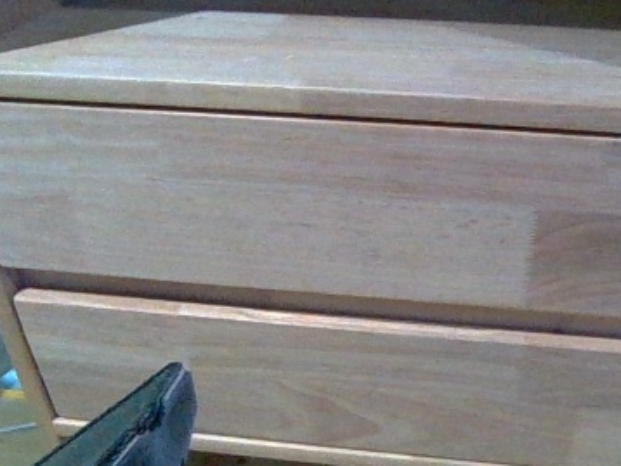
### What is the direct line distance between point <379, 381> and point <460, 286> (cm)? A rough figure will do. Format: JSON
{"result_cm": 11}

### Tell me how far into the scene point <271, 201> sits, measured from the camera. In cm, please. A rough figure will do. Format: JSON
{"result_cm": 46}

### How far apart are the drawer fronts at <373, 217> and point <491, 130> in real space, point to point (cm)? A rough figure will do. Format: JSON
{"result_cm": 9}

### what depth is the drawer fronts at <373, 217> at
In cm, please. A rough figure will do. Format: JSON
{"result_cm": 45}

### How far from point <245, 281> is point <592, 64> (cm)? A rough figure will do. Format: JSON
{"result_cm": 28}

